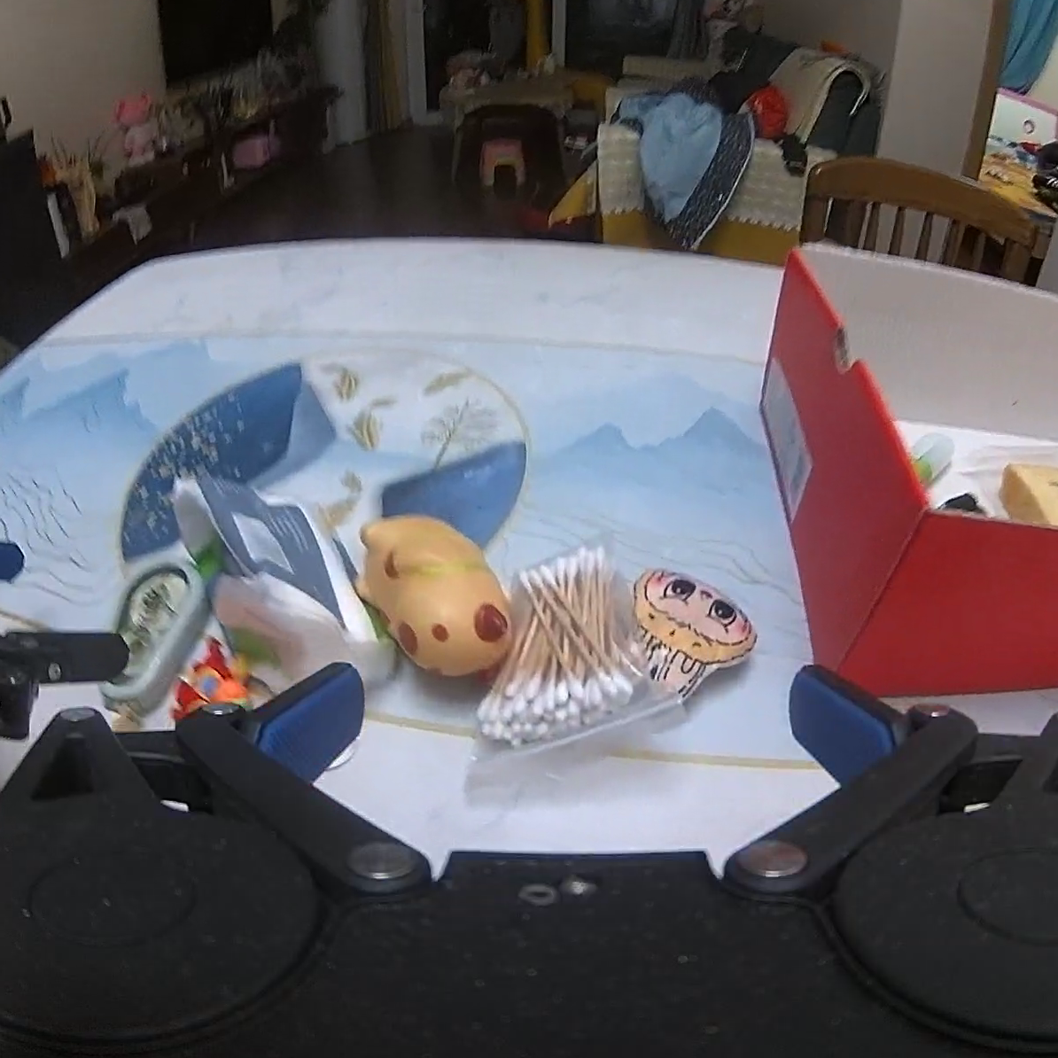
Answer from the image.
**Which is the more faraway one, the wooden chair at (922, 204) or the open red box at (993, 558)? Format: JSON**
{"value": "wooden chair"}

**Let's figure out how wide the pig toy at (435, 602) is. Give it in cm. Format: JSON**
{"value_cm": 4.8}

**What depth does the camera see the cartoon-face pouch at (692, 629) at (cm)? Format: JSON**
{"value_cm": 24.6}

